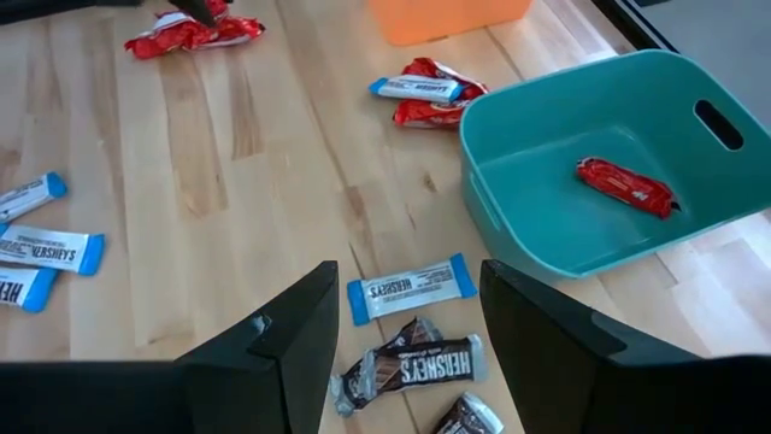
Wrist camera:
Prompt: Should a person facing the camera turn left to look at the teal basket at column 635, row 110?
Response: Yes.

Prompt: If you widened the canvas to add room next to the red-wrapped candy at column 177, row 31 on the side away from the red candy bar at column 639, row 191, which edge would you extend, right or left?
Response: Left.

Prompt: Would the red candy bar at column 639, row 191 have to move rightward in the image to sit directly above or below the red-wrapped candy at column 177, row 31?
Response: No.

